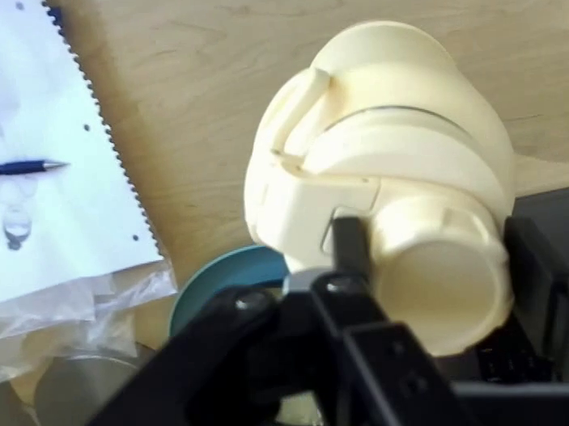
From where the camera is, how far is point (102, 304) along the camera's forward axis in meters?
0.622

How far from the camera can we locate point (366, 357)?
0.095 m

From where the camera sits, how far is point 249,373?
117 mm

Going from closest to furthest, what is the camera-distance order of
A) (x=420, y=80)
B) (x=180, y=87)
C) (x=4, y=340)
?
(x=420, y=80) < (x=180, y=87) < (x=4, y=340)

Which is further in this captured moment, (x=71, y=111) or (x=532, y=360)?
(x=532, y=360)

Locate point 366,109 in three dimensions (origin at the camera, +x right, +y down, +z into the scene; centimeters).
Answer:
(2.5, -3.1, 17.6)

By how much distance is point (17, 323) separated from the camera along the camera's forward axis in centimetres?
64.1

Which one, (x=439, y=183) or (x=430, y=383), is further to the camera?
(x=439, y=183)

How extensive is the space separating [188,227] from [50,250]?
0.138m

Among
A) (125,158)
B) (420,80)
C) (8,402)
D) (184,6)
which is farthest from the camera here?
(8,402)

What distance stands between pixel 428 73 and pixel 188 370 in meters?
0.126

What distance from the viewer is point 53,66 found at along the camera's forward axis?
19.99 inches

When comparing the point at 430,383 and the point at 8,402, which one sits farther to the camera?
the point at 8,402

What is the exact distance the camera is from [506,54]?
46.2 centimetres

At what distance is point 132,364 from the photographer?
64.7cm

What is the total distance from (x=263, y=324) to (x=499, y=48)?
417 mm

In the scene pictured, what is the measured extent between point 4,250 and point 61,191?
95mm

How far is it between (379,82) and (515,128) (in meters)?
0.347

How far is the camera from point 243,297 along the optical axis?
0.119 m

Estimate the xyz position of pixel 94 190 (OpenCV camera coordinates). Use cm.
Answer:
(-17.5, -2.1, 56.1)

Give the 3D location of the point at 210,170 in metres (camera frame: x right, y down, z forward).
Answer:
(-0.067, -0.039, 0.551)

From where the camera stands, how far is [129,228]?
0.573 meters

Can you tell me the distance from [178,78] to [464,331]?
40.9 cm
